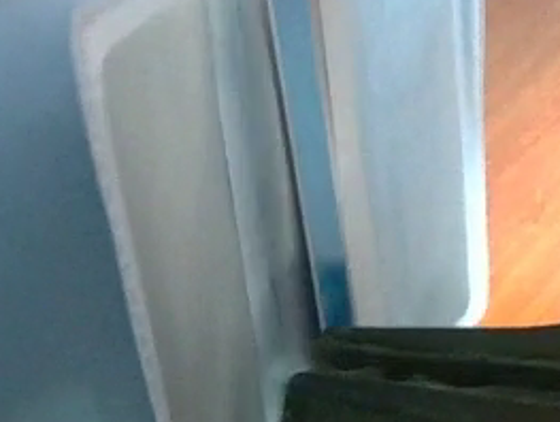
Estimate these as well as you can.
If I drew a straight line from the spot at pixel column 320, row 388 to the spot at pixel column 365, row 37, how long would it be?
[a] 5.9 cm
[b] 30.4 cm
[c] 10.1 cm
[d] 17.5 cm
[a] 5.9 cm
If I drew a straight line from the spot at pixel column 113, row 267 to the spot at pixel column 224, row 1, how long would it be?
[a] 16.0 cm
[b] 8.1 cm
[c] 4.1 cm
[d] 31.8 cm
[c] 4.1 cm
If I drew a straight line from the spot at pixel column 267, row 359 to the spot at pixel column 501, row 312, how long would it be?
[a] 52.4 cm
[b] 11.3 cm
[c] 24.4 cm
[b] 11.3 cm
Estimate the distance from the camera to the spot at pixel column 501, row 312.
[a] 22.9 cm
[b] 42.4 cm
[a] 22.9 cm
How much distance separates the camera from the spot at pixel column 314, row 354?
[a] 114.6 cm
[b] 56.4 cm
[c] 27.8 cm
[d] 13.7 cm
[d] 13.7 cm
